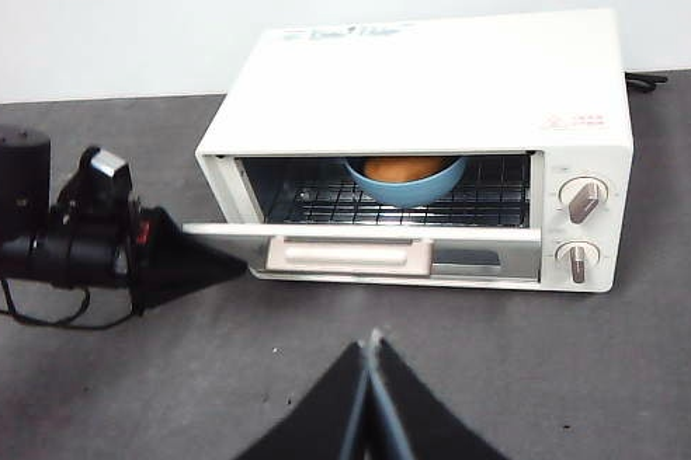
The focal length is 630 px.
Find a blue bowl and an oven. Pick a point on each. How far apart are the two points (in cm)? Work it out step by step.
Blue bowl: at (407, 187), depth ~ 56.6 cm
Oven: at (433, 68), depth ~ 57.9 cm
Gap across the image ~ 11.3 cm
Depth gap = 57.9 - 56.6 = 1.3 cm
Total distance = sqrt(gap across the image**2 + depth gap**2) = sqrt(11.3**2 + 1.3**2) = 11.4 cm
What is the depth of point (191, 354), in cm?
64.5
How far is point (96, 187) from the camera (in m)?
0.484
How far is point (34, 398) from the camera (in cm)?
63.5
